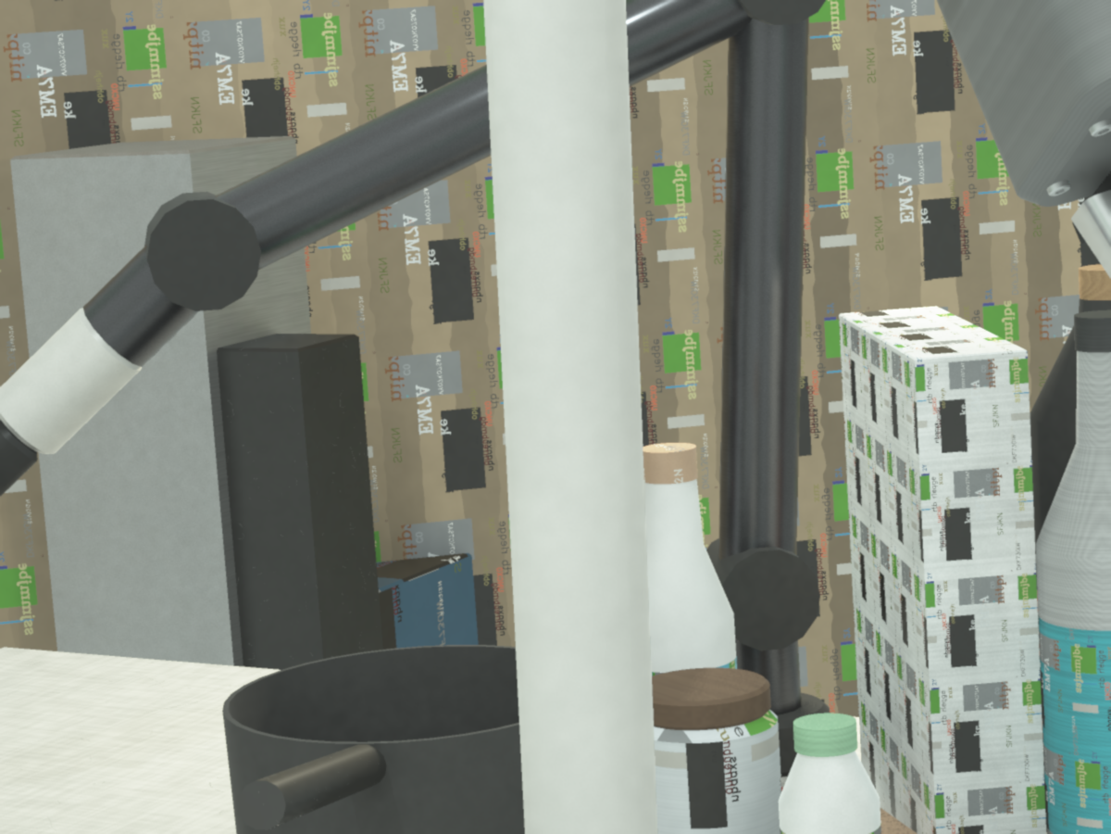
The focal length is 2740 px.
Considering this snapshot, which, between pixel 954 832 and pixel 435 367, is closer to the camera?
pixel 954 832

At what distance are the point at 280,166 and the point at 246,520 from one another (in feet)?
6.250

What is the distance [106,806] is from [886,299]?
2.379 metres

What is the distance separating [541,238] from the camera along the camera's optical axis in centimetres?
97.4

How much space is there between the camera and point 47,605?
12.257ft

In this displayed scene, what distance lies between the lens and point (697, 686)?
137.9 cm

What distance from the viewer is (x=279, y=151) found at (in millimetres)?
3494

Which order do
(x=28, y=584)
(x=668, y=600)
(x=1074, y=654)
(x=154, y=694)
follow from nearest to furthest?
1. (x=1074, y=654)
2. (x=668, y=600)
3. (x=154, y=694)
4. (x=28, y=584)

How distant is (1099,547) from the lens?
4.390 ft

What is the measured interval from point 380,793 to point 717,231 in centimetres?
254.2

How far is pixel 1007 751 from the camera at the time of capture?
4.537 ft

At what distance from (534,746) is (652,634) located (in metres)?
0.437

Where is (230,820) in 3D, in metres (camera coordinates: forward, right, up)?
(1.639, -0.194, -0.241)

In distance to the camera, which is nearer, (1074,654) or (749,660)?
(1074,654)

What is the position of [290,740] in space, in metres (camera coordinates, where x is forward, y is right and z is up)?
(1.374, -0.133, -0.162)

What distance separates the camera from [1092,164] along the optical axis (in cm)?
57.6

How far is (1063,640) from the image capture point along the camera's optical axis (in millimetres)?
1356
